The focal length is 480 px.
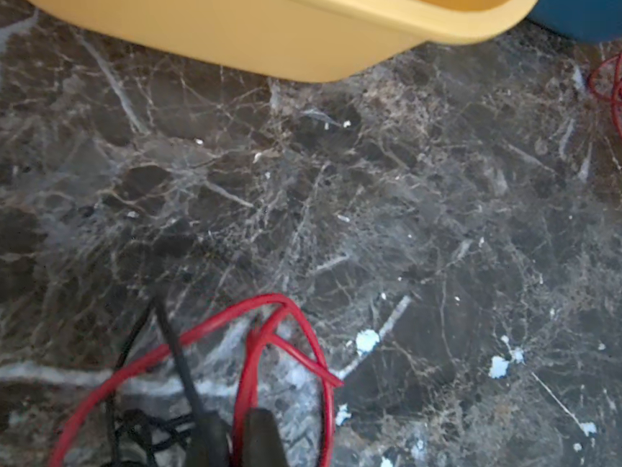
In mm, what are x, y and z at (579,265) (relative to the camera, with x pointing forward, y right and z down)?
(245, 118, 11)

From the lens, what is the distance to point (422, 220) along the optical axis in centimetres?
19.3

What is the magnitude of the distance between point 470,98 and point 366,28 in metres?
0.115

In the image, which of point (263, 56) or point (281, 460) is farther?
point (263, 56)

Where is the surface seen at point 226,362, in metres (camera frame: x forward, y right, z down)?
(0.143, -0.025, 0.034)

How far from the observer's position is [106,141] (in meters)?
0.127

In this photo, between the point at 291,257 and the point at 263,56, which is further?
the point at 291,257

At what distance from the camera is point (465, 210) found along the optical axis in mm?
207

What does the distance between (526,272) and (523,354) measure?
31 mm

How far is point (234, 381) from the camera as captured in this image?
144mm

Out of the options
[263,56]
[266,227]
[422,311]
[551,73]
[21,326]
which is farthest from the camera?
[551,73]

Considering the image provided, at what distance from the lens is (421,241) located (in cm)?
19.2

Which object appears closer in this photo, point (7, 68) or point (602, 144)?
point (7, 68)

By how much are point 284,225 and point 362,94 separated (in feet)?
0.193

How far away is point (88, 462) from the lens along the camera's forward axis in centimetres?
12.1

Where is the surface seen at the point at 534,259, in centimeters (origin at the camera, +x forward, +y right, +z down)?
(22.7, 9.2, 0.8)

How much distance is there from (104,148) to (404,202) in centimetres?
11.1

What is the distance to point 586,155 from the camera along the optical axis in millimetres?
260

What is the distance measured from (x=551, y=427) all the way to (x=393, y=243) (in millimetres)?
99

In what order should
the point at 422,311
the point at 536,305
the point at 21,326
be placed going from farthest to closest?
the point at 536,305 > the point at 422,311 > the point at 21,326

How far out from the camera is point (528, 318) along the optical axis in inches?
8.69

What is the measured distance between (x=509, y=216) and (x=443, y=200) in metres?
0.037

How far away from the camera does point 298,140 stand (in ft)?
0.539
